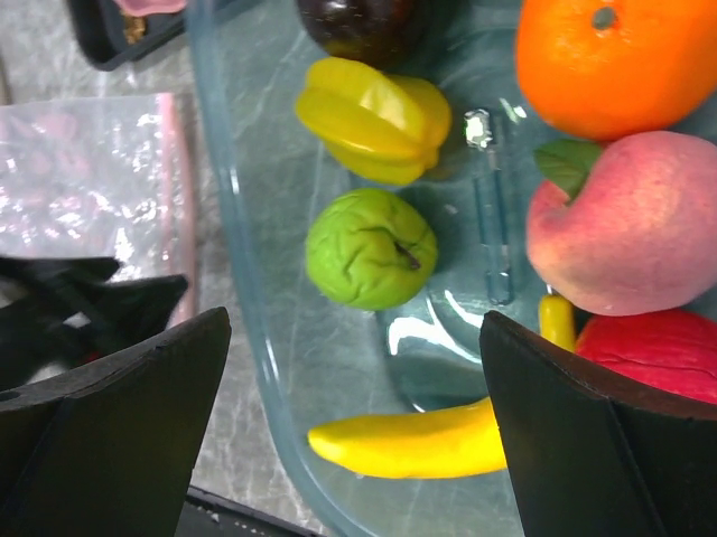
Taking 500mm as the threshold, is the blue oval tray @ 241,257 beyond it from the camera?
no
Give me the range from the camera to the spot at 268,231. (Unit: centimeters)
33.3cm.
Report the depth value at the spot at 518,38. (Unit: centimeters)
About 16.7cm.
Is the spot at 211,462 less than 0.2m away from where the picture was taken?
no
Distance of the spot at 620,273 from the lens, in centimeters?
I'd say 15.3cm.
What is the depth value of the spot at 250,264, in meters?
It's 0.351m away.
